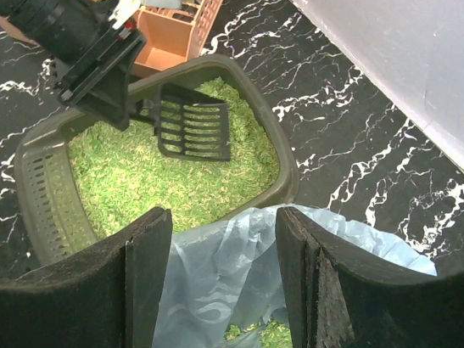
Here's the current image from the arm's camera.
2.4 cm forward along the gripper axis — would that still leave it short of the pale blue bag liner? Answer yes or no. no
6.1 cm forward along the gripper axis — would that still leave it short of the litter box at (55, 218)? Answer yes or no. yes
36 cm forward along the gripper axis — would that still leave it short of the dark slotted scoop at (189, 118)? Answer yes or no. no
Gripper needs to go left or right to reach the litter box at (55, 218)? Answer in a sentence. To reach the litter box at (55, 218), the hand has to go left.
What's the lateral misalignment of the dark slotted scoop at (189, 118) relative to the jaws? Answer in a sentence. The side-to-side move that centers the gripper on the dark slotted scoop at (189, 118) is 4.3 cm left.
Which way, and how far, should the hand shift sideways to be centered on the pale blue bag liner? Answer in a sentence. The lateral move that lines the hand up with the pale blue bag liner is 0.3 cm right.
